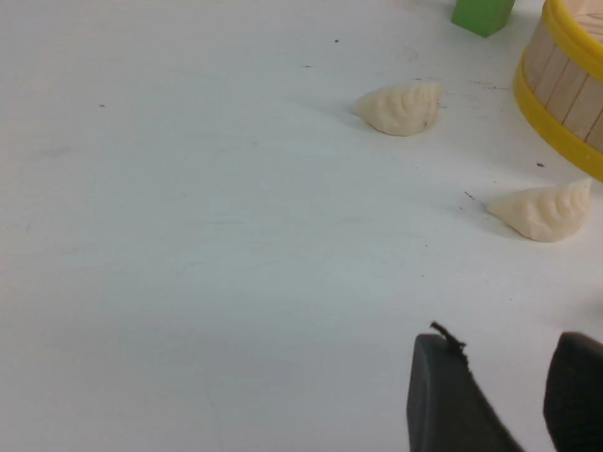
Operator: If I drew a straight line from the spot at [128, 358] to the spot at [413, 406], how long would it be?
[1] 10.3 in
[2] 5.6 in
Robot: 2
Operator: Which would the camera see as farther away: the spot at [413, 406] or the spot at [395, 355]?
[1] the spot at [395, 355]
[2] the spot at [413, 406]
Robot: 1
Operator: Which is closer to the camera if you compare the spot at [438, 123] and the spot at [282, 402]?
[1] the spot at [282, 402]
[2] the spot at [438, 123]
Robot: 1
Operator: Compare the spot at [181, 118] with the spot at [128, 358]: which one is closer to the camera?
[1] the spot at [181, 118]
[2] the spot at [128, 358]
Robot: 2
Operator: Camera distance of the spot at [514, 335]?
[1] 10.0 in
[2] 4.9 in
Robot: 1
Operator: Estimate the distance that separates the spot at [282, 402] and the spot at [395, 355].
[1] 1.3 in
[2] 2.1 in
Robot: 2
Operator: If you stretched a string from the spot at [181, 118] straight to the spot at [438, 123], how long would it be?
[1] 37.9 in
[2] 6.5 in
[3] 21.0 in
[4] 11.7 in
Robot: 2
